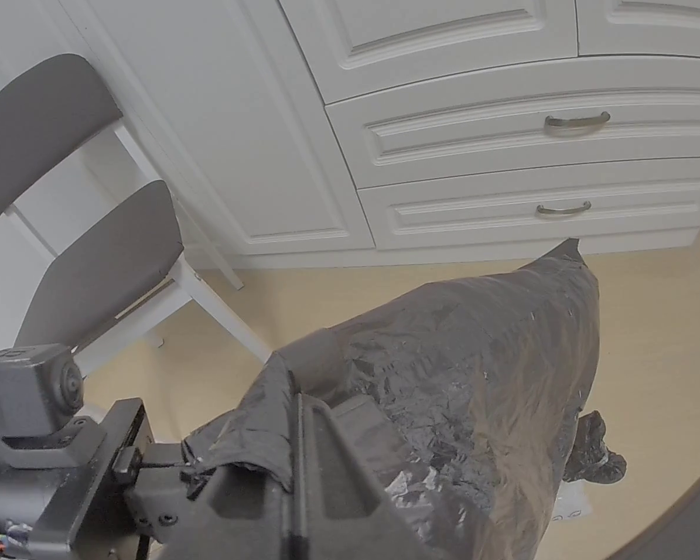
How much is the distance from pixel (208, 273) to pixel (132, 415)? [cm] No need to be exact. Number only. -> 96
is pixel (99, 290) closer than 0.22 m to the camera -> no
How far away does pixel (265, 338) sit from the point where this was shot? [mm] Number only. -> 765
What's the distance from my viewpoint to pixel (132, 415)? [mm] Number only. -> 117
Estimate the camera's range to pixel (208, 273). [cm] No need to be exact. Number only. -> 99
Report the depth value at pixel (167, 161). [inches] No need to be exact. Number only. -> 23
